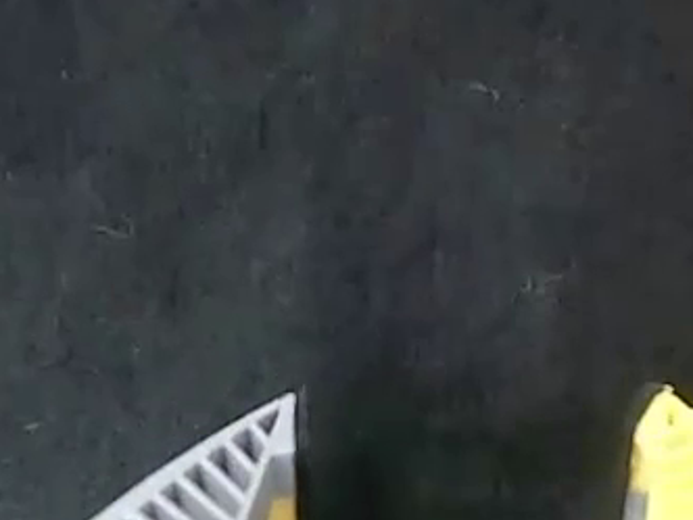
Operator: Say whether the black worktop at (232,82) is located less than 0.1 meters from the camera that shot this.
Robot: No
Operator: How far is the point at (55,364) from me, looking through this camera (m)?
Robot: Seen from the camera, the point at (55,364) lies at a depth of 0.144 meters.
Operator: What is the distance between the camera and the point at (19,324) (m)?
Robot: The point at (19,324) is at a depth of 0.145 meters.
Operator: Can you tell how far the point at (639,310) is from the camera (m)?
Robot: Measured from the camera, the point at (639,310) is 0.139 meters away.
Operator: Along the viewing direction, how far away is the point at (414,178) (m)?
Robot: The point at (414,178) has a depth from the camera of 0.143 meters.
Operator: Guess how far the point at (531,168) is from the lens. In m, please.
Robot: Measured from the camera, the point at (531,168) is 0.143 meters away.
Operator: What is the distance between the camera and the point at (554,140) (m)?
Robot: Measured from the camera, the point at (554,140) is 0.143 meters away.
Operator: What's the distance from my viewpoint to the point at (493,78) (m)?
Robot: The camera is separated from the point at (493,78) by 0.145 meters.
